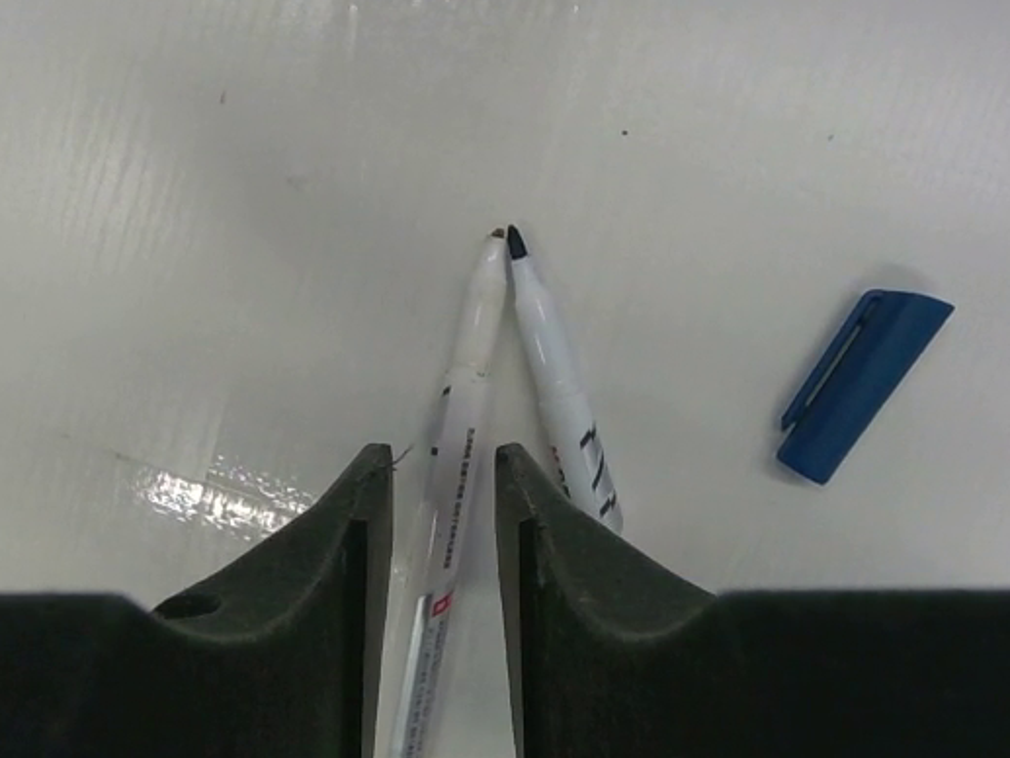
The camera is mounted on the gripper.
- width of the blue cap at 889,329?
- It's about 14 millimeters across.
- Whats the length of the blue cap at 889,329
- It's 40 millimeters long.
- What's the range from the camera to the white pen at 460,446?
- I'd say 161 millimeters.
- What's the distance to the blue cap at 889,329 from the camera position?
- The camera is 144 millimeters from the blue cap at 889,329.
